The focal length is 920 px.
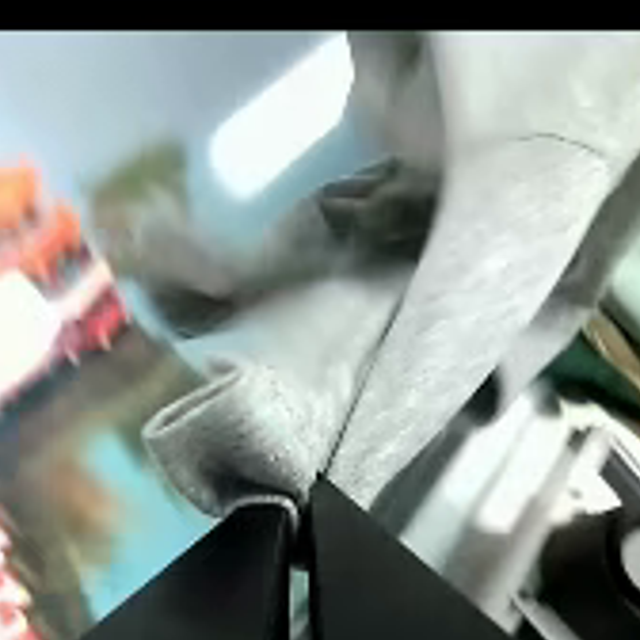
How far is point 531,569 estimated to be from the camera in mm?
776

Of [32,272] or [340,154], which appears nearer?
[32,272]

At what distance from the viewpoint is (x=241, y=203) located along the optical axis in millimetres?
788

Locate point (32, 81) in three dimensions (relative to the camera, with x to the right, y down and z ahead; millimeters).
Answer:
(-225, -186, 719)

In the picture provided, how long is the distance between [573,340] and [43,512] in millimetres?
559

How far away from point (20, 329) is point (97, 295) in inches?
2.61

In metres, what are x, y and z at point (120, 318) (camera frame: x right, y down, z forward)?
(-0.149, -0.001, 0.681)

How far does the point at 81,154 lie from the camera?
2.355 ft

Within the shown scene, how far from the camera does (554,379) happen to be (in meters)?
0.92

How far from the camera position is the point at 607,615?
2.419 feet

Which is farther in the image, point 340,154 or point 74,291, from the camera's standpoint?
point 340,154

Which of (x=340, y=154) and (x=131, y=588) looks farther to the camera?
(x=340, y=154)

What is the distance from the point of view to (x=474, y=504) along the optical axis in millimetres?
798

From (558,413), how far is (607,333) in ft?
0.33

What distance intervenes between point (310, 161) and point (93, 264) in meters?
0.26

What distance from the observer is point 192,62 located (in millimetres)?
817

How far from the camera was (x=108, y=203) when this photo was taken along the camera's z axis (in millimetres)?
714

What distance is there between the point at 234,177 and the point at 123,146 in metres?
0.10

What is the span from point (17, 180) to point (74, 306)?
0.346 ft

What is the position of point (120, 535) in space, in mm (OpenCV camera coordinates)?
(-137, 148, 619)

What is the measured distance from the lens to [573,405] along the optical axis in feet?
3.03
